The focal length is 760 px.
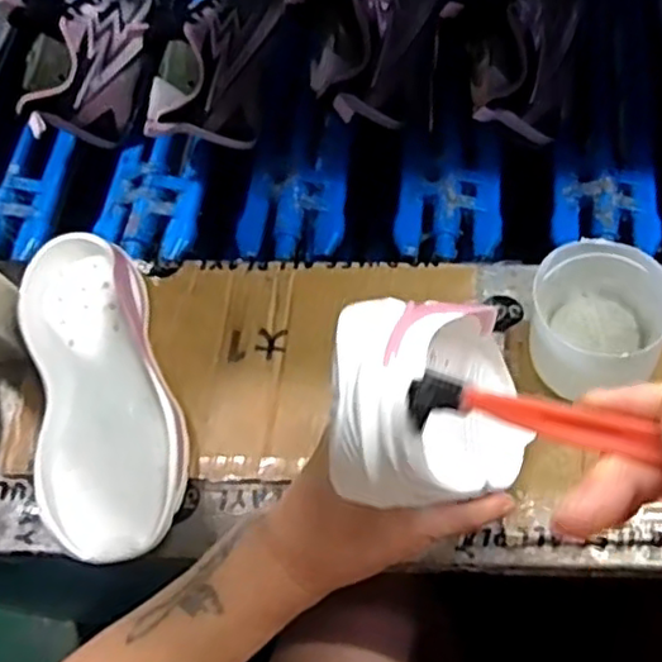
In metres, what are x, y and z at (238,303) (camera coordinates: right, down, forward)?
(-0.068, -0.022, 0.629)

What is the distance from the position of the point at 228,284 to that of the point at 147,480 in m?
0.169

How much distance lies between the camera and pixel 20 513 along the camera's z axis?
592mm

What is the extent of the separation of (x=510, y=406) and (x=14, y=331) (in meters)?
0.468

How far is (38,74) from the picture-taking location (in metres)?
0.772

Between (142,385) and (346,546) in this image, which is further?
(142,385)

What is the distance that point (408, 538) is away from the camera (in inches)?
16.19

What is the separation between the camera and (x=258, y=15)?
0.763m

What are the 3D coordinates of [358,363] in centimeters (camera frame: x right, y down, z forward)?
(1.1, 1.2, 27.1)

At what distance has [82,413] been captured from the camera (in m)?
0.587

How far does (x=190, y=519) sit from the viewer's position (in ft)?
1.839

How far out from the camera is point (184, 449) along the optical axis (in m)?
0.568

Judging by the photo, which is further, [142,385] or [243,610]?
[142,385]

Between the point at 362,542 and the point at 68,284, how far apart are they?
343 mm

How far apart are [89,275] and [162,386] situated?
111 mm

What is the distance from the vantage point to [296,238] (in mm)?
701

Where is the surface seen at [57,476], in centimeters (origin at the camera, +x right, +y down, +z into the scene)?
(-17.7, 9.8, 56.0)

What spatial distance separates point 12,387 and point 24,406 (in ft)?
0.092

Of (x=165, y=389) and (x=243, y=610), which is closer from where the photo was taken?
(x=243, y=610)

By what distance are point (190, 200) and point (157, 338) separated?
0.175m

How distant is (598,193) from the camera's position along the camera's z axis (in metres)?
0.640
